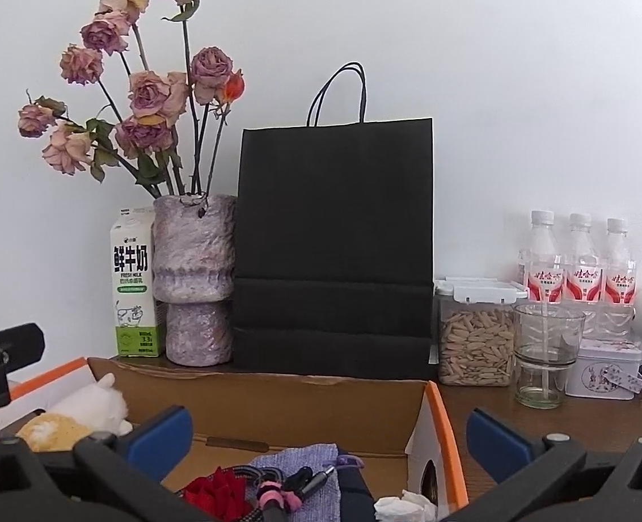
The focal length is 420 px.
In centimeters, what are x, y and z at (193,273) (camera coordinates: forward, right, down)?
(54.4, -16.9, 1.4)

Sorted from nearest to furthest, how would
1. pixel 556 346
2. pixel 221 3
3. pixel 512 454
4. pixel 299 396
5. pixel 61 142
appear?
1. pixel 512 454
2. pixel 299 396
3. pixel 556 346
4. pixel 61 142
5. pixel 221 3

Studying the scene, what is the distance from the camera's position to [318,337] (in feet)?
1.687

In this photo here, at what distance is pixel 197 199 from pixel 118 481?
0.504 metres

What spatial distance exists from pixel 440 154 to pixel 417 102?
85mm

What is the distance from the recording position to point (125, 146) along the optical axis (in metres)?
0.581

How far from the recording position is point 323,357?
514 millimetres

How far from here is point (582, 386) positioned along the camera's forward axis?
421 millimetres

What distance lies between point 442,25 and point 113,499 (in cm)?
67.9

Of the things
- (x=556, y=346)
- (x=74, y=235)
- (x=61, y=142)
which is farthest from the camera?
(x=74, y=235)

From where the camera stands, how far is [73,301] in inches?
29.45

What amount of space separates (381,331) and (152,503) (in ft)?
1.479

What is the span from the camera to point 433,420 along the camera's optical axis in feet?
0.843

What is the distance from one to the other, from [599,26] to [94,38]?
727 mm

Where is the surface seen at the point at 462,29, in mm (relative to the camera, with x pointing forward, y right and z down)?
(550, 210, -360)

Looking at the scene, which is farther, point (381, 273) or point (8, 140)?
point (8, 140)

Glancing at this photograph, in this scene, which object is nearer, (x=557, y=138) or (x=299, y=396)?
(x=299, y=396)

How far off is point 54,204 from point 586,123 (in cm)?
97.2

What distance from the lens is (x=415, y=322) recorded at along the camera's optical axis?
482mm

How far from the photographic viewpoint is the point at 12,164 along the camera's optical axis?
77.5 centimetres

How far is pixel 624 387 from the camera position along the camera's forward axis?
0.395m

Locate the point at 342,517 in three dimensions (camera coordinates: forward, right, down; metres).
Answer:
(0.195, 0.011, 0.136)

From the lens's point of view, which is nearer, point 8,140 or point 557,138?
point 557,138
